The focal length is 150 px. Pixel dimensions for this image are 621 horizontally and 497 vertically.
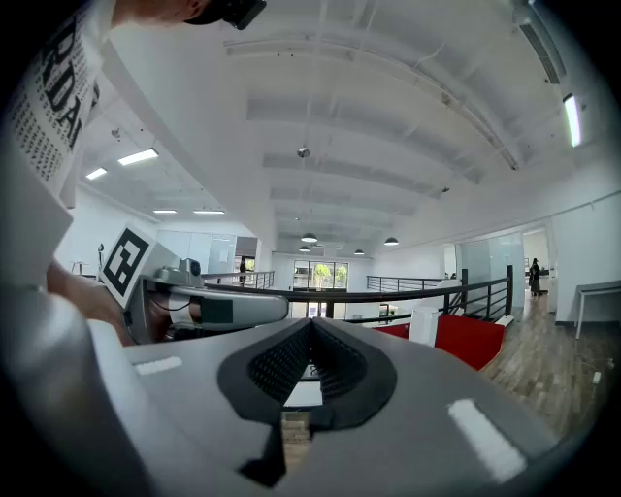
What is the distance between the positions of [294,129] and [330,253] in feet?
18.921

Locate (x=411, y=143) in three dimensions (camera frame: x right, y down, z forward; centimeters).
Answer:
(189.2, -198.4, 214.6)

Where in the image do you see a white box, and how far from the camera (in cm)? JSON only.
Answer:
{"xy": [424, 325], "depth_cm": 52.5}

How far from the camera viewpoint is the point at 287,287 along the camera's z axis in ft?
26.001

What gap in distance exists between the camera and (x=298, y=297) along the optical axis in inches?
42.45

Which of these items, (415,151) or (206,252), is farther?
(206,252)

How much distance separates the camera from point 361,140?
2438 millimetres

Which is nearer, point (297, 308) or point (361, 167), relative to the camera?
point (361, 167)

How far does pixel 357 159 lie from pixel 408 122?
4.635 ft

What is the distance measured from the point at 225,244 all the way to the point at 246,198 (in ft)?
10.871

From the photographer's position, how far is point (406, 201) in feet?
14.870

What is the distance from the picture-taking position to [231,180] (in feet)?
6.886

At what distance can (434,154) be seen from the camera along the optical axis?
2.217 m

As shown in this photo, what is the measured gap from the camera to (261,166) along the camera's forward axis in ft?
10.705

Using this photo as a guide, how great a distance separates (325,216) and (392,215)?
9.474 ft

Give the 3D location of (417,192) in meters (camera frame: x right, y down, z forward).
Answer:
(3.138, -1.617, 3.713)

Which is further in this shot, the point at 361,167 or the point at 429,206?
the point at 429,206

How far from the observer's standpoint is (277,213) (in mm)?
6093
